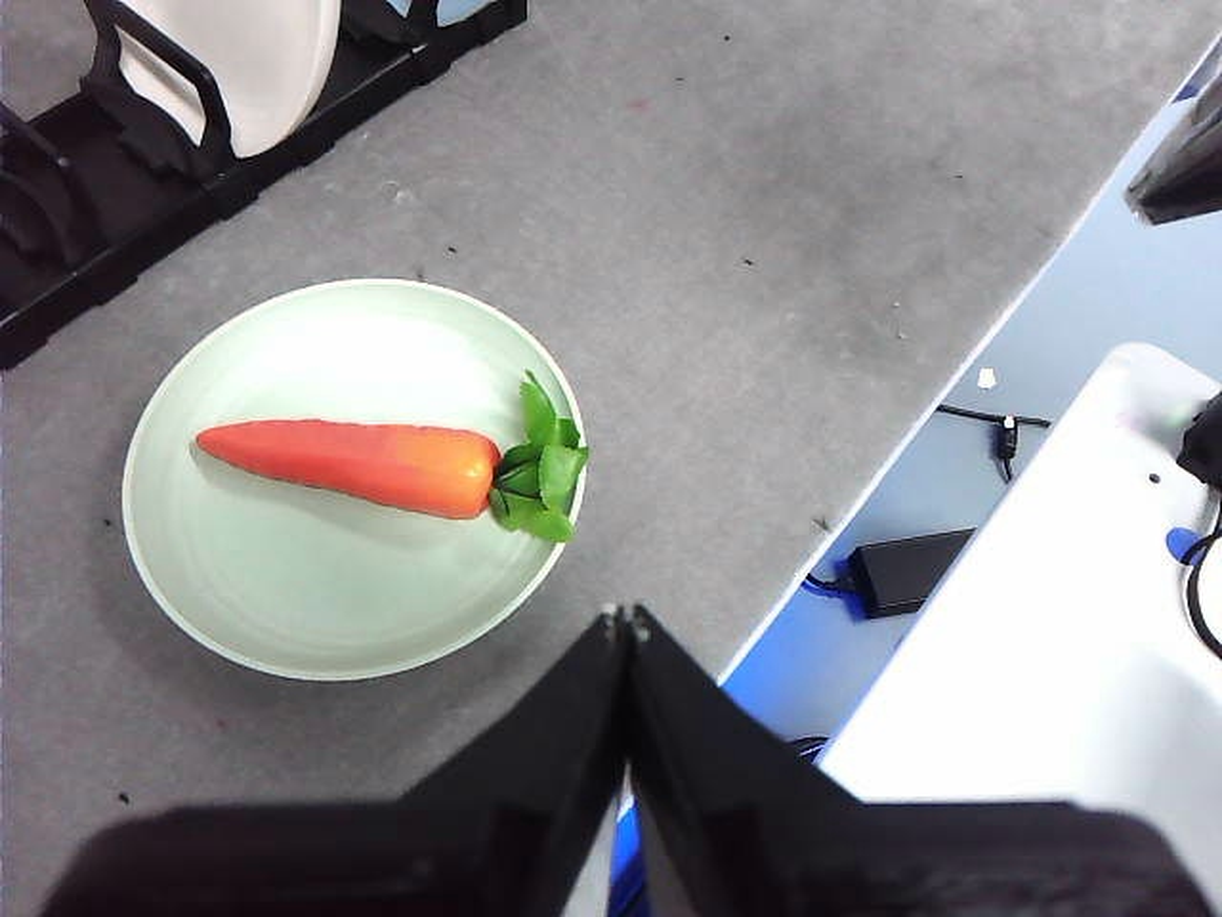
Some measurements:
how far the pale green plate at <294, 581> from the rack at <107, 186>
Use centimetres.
25.1 centimetres
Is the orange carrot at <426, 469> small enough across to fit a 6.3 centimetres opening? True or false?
true
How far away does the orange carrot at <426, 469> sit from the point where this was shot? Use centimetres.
37.6 centimetres
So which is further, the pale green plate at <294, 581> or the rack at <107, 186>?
the rack
